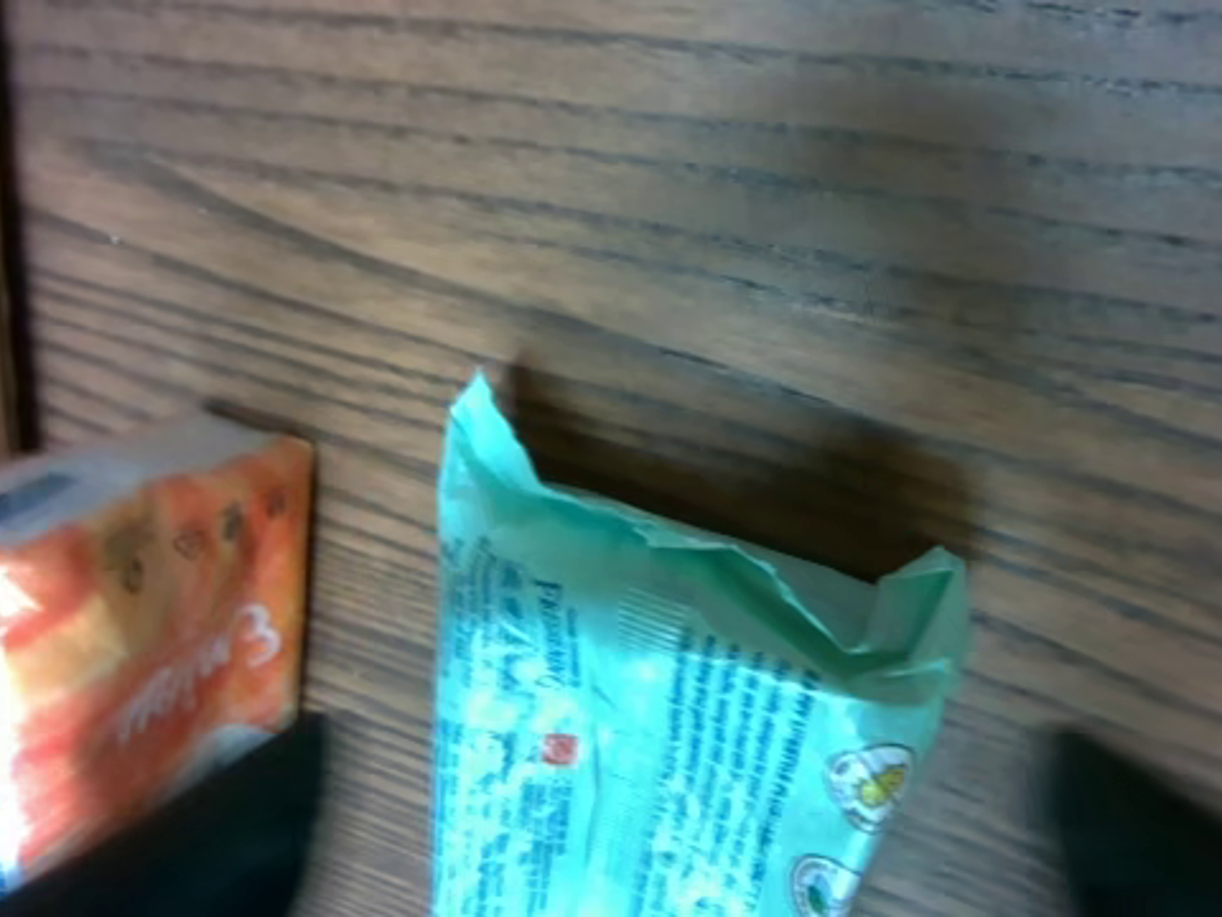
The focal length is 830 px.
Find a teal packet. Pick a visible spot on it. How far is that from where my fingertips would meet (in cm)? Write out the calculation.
Where the fingertips would meet: pixel (690, 758), depth ≈ 9.5 cm
Teal packet: pixel (696, 689), depth ≈ 10.3 cm
Ahead = object depth - fingertip depth = 10.3 - 9.5 = 0.8 cm
Right of the fingertips ≈ 0.1 cm
Down from the fingertips ≈ -0.6 cm
Distance = sqrt(ahead^2 + right^2 + down^2) = sqrt(0.8^2 + 0.1^2 + (-0.6)^2) = 1.0 cm
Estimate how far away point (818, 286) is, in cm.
11.3
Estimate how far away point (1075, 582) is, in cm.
11.5
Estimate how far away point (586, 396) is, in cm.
12.5
